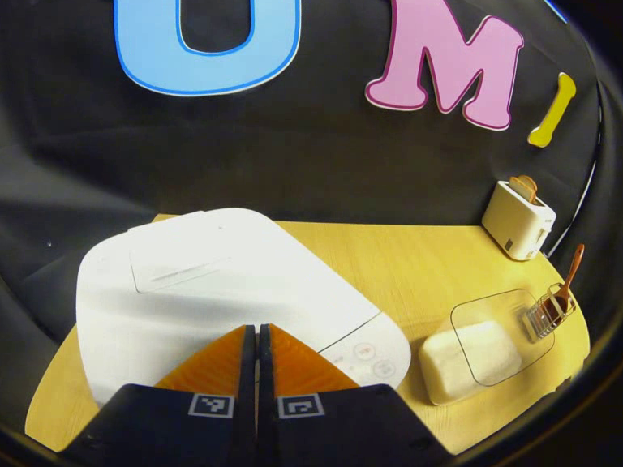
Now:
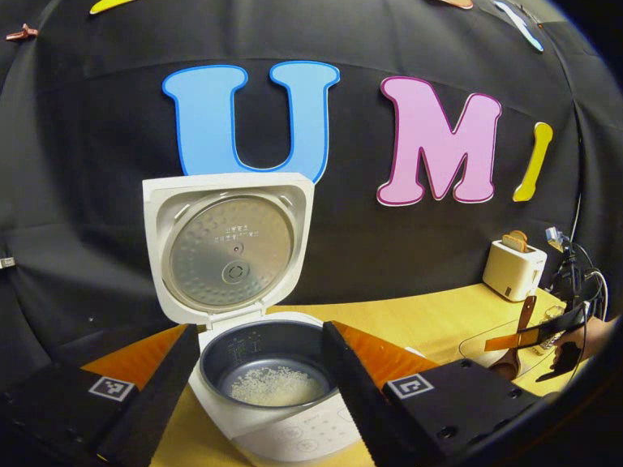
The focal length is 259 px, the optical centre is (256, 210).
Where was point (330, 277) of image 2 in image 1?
[305, 189]
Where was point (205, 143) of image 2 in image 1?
[145, 33]
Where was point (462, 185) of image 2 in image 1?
[474, 103]
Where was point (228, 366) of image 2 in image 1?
hidden
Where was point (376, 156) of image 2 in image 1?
[367, 53]
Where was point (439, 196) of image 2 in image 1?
[445, 109]
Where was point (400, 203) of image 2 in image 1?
[395, 107]
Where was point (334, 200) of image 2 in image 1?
[310, 91]
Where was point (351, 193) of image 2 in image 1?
[332, 85]
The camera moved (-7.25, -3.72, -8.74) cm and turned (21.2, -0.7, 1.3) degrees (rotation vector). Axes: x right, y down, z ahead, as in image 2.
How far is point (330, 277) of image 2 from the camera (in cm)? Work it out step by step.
Same point in image 1: (305, 189)
Lens distortion: too large to triangulate
Estimated depth ≈ 58.2 cm
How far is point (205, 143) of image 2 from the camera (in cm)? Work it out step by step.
Same point in image 1: (145, 33)
Lens distortion: too large to triangulate
Estimated depth ≈ 45.8 cm
